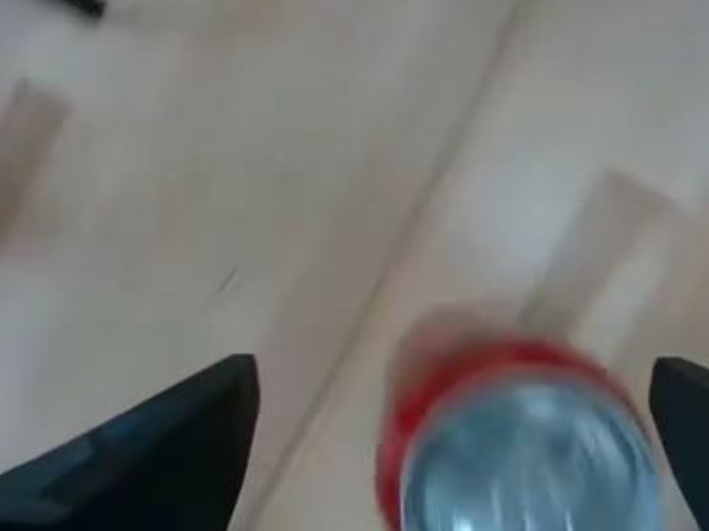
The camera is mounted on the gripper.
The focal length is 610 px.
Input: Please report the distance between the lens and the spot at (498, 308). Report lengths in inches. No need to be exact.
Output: ~10 inches
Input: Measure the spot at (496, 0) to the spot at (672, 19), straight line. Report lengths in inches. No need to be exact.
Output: ~3 inches
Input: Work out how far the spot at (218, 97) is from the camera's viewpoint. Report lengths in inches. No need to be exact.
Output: ~10 inches
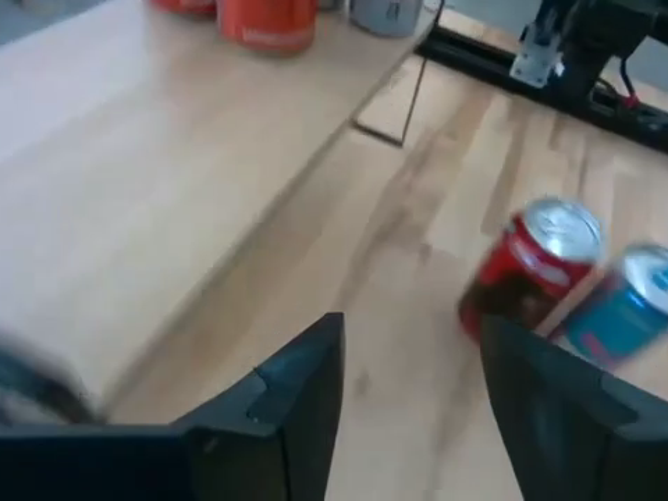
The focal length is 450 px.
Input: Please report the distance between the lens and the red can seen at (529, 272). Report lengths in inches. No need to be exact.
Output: ~11 inches
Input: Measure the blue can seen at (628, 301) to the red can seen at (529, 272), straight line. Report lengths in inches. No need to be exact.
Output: ~2 inches
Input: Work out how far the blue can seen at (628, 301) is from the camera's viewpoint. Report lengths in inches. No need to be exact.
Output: ~10 inches
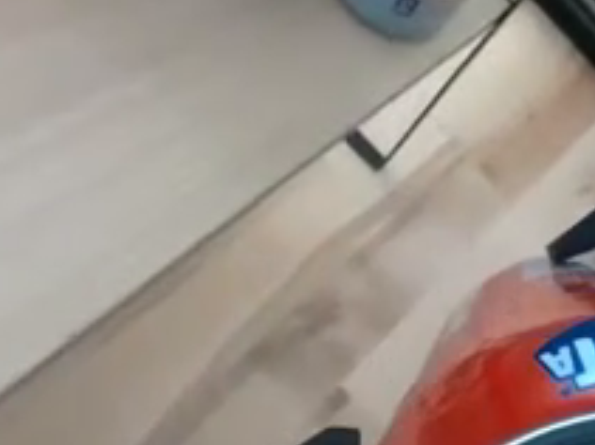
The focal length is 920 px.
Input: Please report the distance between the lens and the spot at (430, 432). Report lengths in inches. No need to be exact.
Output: ~4 inches
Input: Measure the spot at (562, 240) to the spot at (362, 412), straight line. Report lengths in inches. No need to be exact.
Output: ~12 inches
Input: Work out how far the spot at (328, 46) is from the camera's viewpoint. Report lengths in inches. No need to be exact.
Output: ~15 inches
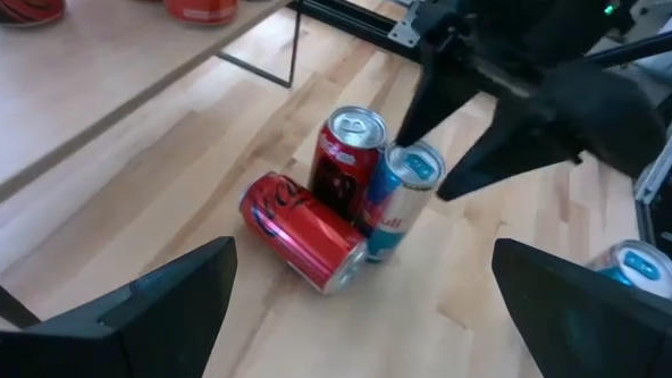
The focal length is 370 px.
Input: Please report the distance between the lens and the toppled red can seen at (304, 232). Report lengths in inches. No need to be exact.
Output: ~13 inches
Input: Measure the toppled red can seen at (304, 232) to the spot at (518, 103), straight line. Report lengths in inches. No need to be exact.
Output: ~8 inches
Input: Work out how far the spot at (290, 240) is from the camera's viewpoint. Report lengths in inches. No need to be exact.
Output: ~13 inches
